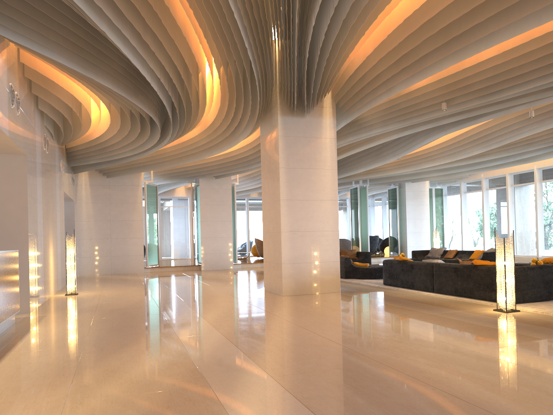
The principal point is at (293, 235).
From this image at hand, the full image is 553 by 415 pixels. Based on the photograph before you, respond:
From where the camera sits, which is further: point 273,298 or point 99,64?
point 273,298

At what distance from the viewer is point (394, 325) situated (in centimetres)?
597

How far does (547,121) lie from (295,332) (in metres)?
8.63

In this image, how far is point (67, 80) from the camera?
8.74 metres

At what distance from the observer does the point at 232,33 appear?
6543mm

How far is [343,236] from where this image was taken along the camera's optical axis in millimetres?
28920

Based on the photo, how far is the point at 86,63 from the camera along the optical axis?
671 cm

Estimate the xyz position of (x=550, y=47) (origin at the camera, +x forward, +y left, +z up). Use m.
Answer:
(7.07, -3.80, 2.77)

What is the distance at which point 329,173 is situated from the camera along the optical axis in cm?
970

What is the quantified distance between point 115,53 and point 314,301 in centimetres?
508

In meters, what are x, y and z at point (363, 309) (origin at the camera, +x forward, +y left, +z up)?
(7.34, -1.07, -1.14)

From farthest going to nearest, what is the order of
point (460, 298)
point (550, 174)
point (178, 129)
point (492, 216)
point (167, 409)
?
point (492, 216), point (550, 174), point (178, 129), point (460, 298), point (167, 409)

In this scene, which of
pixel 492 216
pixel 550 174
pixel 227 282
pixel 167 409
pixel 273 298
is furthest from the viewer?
pixel 492 216

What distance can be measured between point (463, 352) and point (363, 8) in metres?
4.35

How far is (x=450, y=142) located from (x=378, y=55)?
774 cm

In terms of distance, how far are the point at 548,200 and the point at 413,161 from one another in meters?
5.29

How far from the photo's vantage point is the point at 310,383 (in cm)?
365

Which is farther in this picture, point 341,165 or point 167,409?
point 341,165

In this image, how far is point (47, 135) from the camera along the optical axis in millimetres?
10273

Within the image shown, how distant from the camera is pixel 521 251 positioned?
18792 mm

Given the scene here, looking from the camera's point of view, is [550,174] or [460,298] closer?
[460,298]

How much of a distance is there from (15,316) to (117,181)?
10.8 meters

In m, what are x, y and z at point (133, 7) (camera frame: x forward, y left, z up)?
(5.65, 1.88, 2.69)
